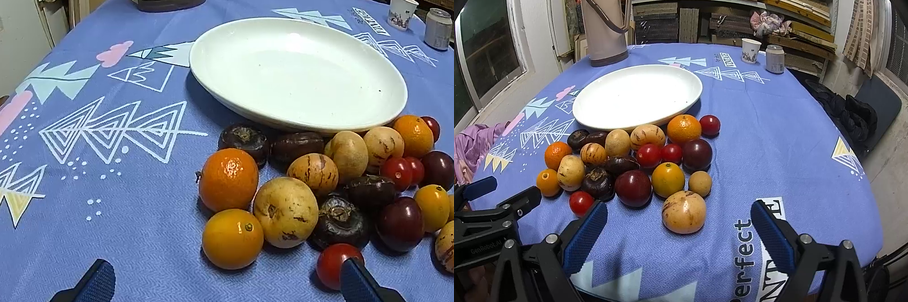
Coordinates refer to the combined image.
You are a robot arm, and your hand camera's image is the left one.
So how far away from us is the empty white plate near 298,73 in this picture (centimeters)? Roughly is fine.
32 cm
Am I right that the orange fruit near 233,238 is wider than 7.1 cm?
no
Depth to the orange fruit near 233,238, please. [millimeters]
158 mm
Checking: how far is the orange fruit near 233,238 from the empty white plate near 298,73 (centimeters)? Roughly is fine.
24 cm
